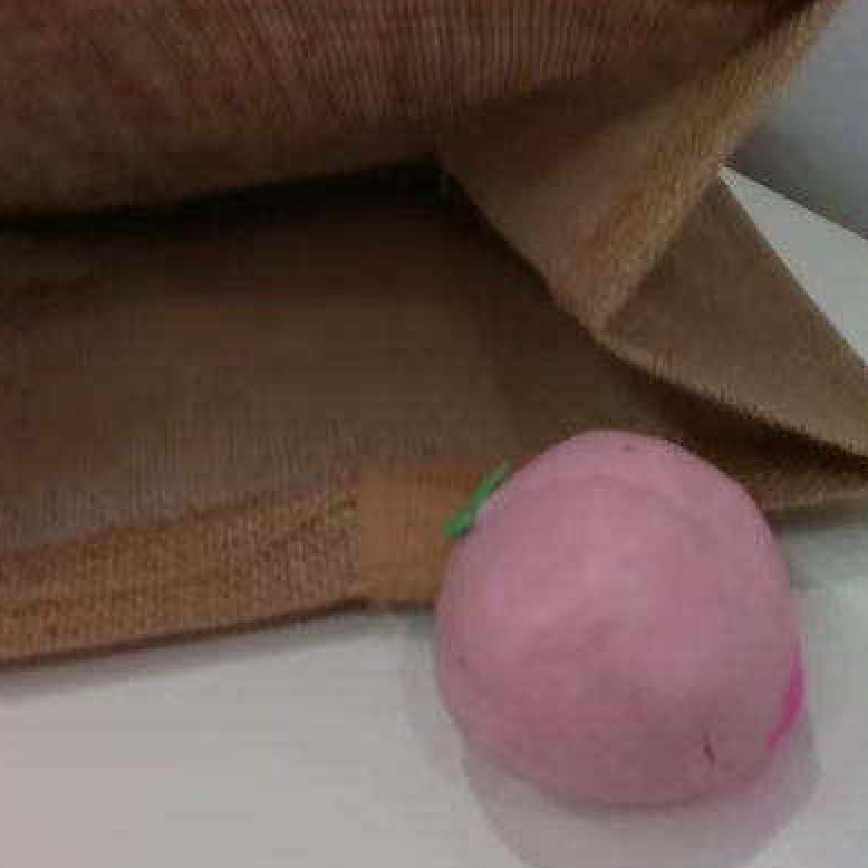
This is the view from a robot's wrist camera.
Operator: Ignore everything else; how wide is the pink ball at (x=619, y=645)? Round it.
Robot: 2 inches
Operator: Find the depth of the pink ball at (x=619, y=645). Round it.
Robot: 8 inches
